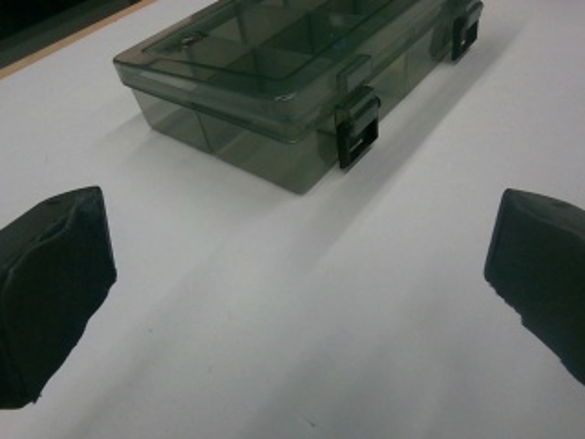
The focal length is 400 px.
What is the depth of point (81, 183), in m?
0.226
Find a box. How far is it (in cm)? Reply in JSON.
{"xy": [269, 81], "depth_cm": 16.2}
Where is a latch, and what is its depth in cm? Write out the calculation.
Pixel: (357, 107)
Endpoints: (357, 88), (357, 160)
Span in pixels = 160 − 88 = 72 px
True span ≈ 3.3 cm
Distance from the camera = focal length × true span ÷ span in pixels = 400 × 3.3 ÷ 72 = 18.3 cm
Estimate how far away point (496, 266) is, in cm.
8.8
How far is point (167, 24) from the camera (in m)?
0.391
